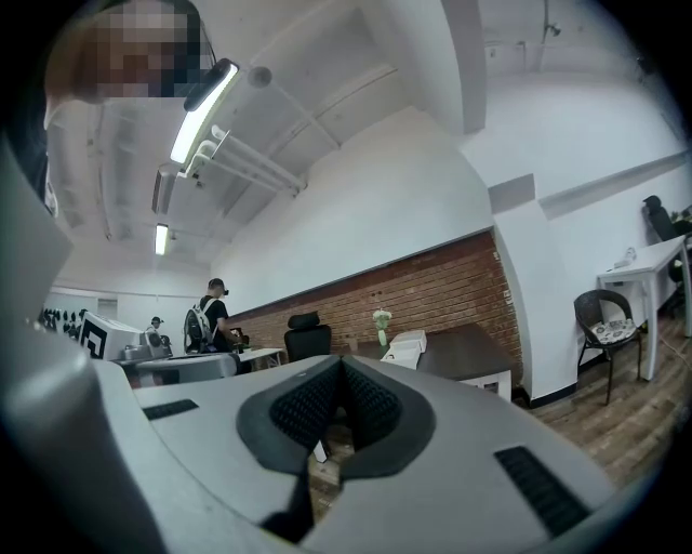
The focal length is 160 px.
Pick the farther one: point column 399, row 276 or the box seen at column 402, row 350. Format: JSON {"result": "point column 399, row 276"}
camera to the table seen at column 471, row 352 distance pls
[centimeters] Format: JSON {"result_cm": 65.1}
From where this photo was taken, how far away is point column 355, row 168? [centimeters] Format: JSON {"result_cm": 167.2}
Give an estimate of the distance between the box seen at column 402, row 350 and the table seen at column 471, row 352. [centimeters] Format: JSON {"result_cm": 40.5}
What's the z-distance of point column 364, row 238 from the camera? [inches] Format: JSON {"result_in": 60.4}
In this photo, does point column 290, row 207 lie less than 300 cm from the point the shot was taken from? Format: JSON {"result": true}
